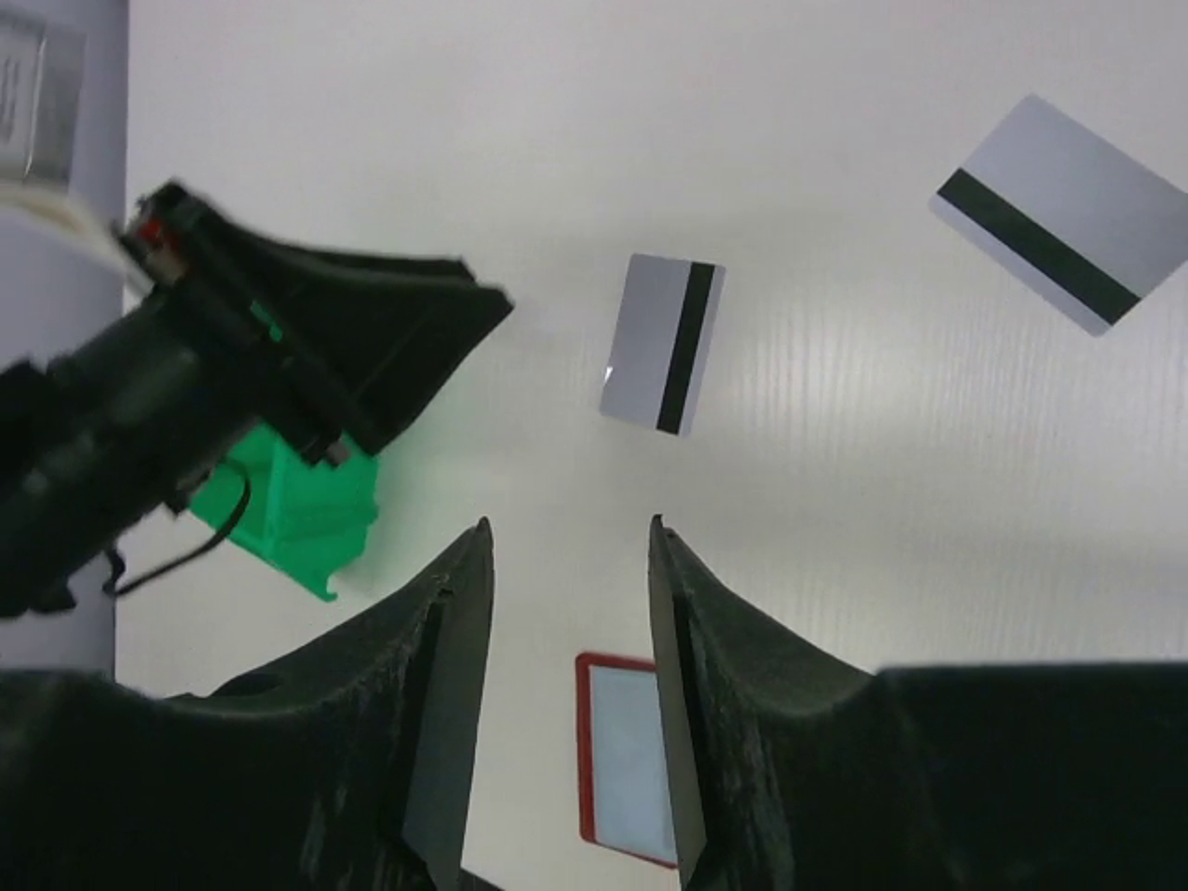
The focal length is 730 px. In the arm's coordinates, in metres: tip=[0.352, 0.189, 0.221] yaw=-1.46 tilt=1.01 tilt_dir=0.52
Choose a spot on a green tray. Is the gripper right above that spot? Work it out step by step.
Green tray: pixel (307, 520)
Where the gripper would land: (836, 497)
Gap right in the picture ≈ -0.295 m
Gap up in the picture ≈ -0.018 m
Picture right, in the arm's axes = (cos(yaw), sin(yaw)) = (cos(-1.46), sin(-1.46)) = (0.111, -0.994)
Picture up, in the arm's axes = (-sin(yaw), cos(yaw)) = (0.994, 0.111)
Move = gap right * picture right + gap up * picture up = -0.295 * (0.111, -0.994) + (-0.018) * (0.994, 0.111) = (-0.051, 0.291) m
Target = tip + move = (0.352, 0.189) + (-0.051, 0.291) = (0.301, 0.480) m
Length of the move = sqrt((-0.051)^2 + 0.291^2) = 0.295 m
Lined up (within 0.02 m)? 0.295 >= 0.02, so no
